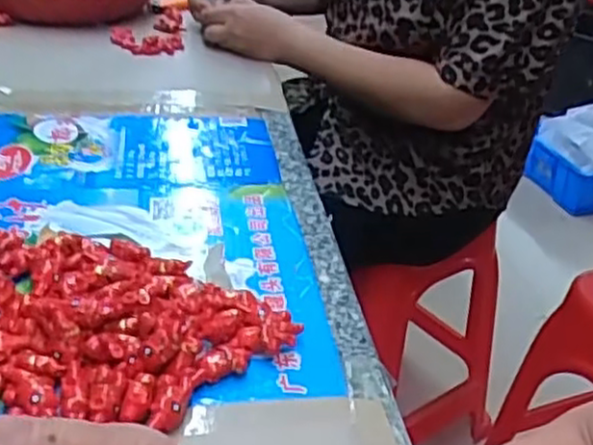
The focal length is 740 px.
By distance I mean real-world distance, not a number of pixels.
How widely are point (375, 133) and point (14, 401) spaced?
673 millimetres

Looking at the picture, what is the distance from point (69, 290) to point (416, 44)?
558 mm

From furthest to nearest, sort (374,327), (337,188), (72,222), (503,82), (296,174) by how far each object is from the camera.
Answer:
(374,327) > (337,188) > (503,82) > (296,174) > (72,222)

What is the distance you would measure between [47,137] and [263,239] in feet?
0.799

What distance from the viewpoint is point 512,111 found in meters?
0.926

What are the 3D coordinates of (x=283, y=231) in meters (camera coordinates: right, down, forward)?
(-0.009, 0.007, 0.554)

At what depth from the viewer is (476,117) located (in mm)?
884

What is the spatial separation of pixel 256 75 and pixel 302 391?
0.512m

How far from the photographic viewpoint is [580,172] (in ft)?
6.797

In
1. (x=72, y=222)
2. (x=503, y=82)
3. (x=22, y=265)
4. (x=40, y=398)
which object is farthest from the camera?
(x=503, y=82)

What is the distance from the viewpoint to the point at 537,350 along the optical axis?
101.1 cm

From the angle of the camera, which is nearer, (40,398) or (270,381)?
(40,398)

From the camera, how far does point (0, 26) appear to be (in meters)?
0.905

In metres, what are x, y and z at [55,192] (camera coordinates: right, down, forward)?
(-0.185, -0.023, 0.588)

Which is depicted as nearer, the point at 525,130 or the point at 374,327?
the point at 525,130

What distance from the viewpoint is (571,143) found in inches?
90.84

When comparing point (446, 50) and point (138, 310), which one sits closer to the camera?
point (138, 310)

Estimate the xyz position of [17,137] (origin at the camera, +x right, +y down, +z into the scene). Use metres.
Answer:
(-0.240, -0.074, 0.661)

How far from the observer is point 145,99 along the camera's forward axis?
76.9 cm

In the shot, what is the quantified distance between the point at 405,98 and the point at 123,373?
1.848ft

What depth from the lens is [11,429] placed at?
16.4 cm

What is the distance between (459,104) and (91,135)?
0.418 metres

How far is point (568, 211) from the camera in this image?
7.086ft
